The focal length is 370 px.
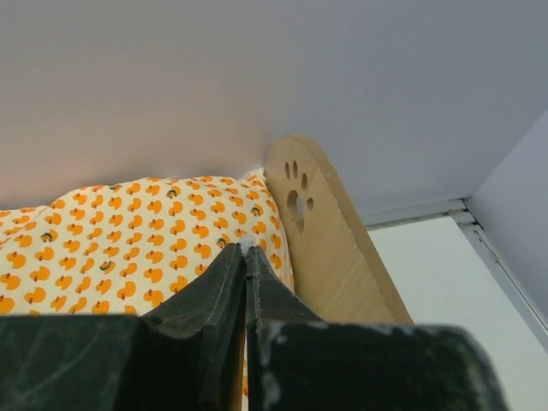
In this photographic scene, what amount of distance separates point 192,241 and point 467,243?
0.483 meters

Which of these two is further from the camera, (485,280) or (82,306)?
(485,280)

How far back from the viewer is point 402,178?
1.926 feet

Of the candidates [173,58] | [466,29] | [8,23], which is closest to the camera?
[8,23]

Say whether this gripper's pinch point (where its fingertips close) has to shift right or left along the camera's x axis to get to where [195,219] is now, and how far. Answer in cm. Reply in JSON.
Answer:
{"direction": "left", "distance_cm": 6.5}

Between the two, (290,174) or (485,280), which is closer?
(290,174)

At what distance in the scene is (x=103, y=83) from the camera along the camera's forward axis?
0.317 meters

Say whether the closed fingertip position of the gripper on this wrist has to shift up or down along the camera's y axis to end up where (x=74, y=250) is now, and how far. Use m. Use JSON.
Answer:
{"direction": "down", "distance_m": 0.025}

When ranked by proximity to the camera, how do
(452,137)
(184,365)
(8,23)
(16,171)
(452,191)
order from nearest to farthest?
(184,365) → (8,23) → (16,171) → (452,137) → (452,191)

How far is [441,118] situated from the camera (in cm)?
49.6

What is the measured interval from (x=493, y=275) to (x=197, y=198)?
49.8cm

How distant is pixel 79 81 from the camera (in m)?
0.309

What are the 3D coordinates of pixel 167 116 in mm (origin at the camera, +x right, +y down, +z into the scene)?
(-107, -88, 366)

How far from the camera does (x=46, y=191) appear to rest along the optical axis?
394 mm

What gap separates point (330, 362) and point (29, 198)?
0.456 metres

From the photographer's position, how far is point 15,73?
0.941 feet

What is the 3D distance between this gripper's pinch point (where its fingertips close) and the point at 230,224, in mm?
225

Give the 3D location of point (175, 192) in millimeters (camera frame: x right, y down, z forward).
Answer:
(-103, -14, 381)

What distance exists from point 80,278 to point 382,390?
0.349 m

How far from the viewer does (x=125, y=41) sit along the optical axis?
0.967ft

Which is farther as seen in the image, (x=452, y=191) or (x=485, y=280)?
(x=452, y=191)

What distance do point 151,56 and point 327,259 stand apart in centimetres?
23.0

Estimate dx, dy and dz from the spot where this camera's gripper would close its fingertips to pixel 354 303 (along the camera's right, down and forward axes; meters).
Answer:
(0.073, 0.056, 0.136)

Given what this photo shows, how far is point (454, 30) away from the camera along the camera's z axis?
0.387 metres

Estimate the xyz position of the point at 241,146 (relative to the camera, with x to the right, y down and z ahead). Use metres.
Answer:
(-0.039, -0.068, 0.429)

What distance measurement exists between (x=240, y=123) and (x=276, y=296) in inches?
13.10

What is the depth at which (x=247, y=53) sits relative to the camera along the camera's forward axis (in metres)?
0.337
